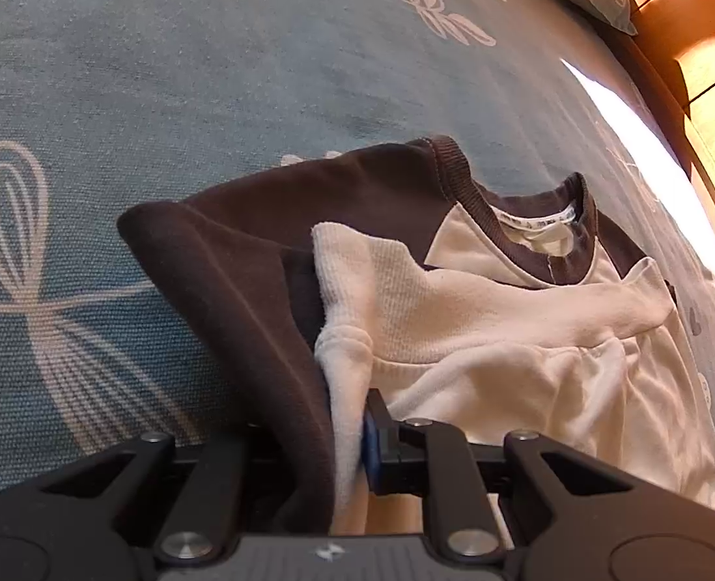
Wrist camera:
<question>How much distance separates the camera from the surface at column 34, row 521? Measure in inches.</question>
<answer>approximately 2.2 in</answer>
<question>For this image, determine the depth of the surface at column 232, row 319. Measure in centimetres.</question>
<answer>approximately 10.0 cm</answer>
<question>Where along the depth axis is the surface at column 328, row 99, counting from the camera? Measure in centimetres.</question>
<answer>approximately 23.9 cm</answer>
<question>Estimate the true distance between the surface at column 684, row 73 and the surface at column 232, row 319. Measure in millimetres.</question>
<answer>approximately 1091 mm</answer>
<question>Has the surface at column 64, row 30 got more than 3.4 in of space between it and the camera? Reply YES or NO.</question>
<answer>YES</answer>
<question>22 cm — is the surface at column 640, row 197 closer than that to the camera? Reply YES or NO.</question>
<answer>NO</answer>
